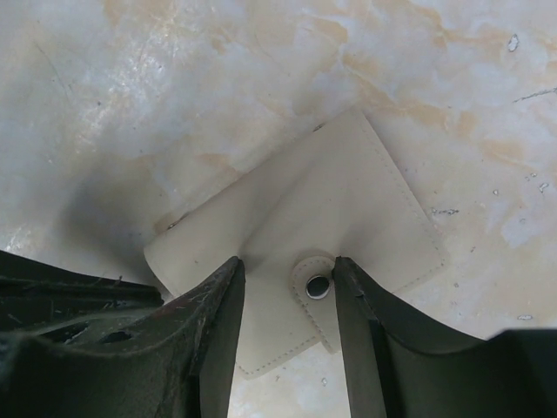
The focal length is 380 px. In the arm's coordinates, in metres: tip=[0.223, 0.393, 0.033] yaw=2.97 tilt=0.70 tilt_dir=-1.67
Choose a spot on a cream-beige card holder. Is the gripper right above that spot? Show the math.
Cream-beige card holder: at (323, 205)
Where the gripper would land: (292, 259)
Error right in the picture ~ 0.012 m
Error up in the picture ~ 0.023 m
Picture right, in the arm's axes = (cos(yaw), sin(yaw)) = (cos(2.97), sin(2.97)) = (-0.985, 0.171)
Picture up, in the arm's axes = (-sin(yaw), cos(yaw)) = (-0.171, -0.985)
Move = error right * picture right + error up * picture up = 0.012 * (-0.985, 0.171) + 0.023 * (-0.171, -0.985) = (-0.016, -0.021) m
Target = tip + move = (0.223, 0.393) + (-0.016, -0.021) = (0.207, 0.372) m
Length of the move = sqrt((-0.016)**2 + (-0.021)**2) = 0.026 m
Lined up (within 0.02 m)? 0.026 >= 0.02, so no
